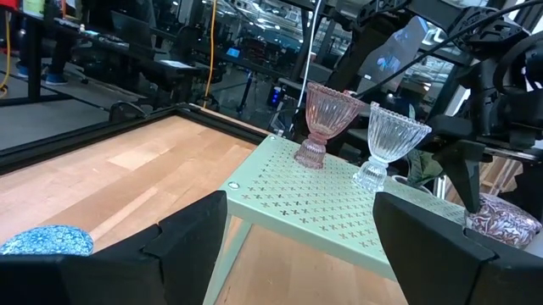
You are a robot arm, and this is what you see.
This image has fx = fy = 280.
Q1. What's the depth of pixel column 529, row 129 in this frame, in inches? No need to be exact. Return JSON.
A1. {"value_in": 12}

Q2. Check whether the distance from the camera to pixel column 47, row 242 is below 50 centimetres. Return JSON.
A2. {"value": true}

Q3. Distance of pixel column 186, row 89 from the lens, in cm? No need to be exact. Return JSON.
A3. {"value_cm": 227}

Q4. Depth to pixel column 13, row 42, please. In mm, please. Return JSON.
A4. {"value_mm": 2519}

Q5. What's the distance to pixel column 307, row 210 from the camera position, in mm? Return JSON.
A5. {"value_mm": 228}

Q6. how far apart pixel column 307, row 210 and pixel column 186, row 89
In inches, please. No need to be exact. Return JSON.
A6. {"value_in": 89}

